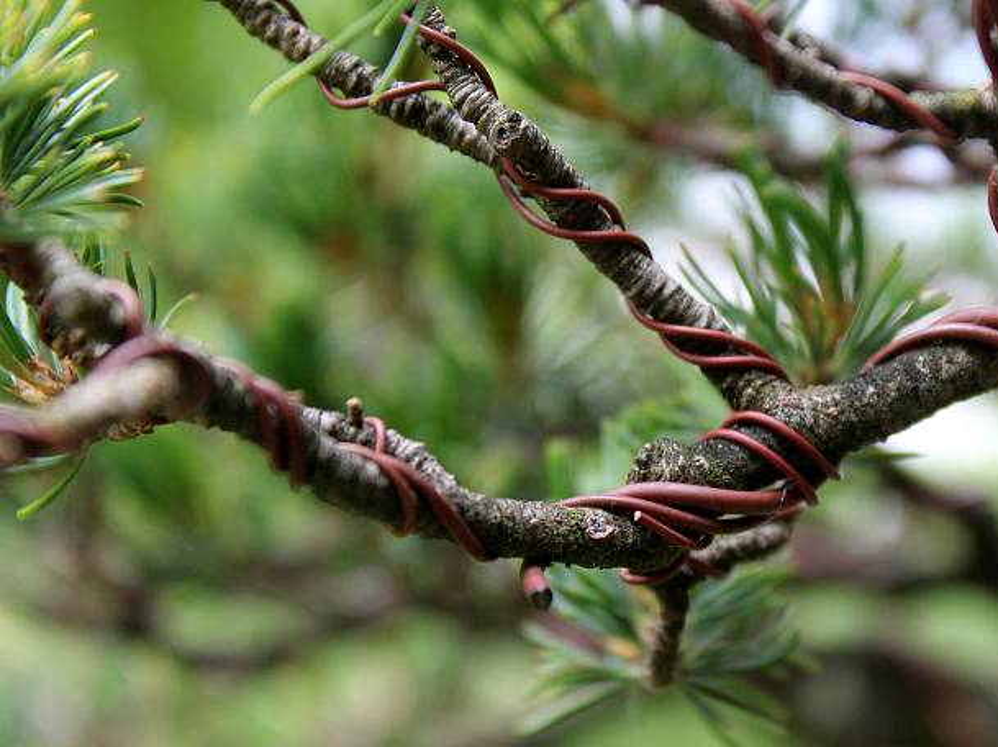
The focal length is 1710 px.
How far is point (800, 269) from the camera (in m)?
0.271
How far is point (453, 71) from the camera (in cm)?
21.7
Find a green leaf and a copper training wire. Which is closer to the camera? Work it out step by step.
Green leaf: pixel (569, 706), depth ≈ 26.7 cm
Copper training wire: pixel (423, 488), depth ≈ 20.7 cm
Comparison: 20.7 < 26.7
Closer to the camera: copper training wire
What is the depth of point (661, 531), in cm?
21.4
